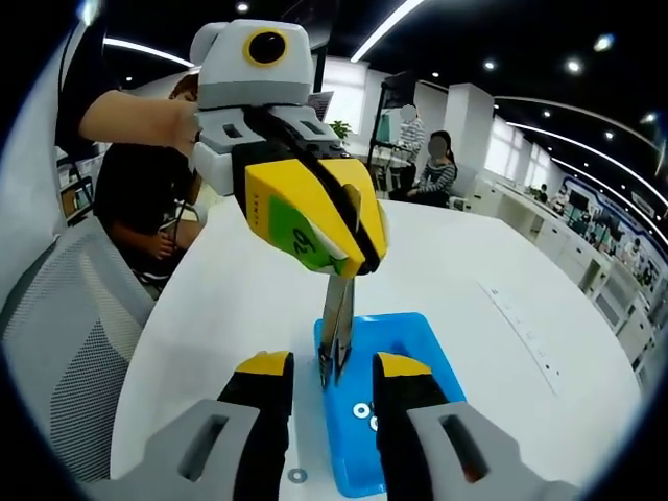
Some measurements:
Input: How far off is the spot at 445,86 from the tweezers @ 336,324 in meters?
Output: 5.27 meters
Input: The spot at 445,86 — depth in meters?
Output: 3.18 meters
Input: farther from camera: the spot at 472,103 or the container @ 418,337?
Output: the spot at 472,103
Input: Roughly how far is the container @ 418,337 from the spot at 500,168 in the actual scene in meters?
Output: 5.73 meters
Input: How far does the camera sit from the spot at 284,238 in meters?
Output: 0.07 meters
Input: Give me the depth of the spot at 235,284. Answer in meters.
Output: 0.30 meters
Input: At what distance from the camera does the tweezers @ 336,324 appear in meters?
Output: 0.10 meters
